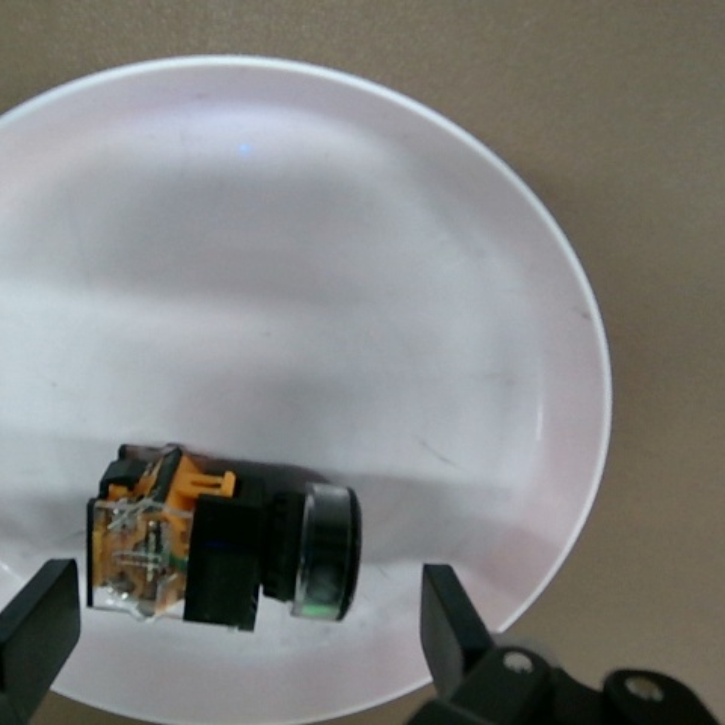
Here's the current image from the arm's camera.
Compute the depth of the switch located at (x=215, y=544) in camera coordinates. In centimeters, please. Format: JSON
Answer: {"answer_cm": 14.1}
Tell me the sideways distance I'd have to cover to line up with the switch located at (x=215, y=544). In centimeters, please. Format: JSON Use signs: + is right.
Answer: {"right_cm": -0.8}
which way in the cam pic up or down so the jaws face the switch located at (x=215, y=544)
Format: JSON
Answer: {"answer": "up"}
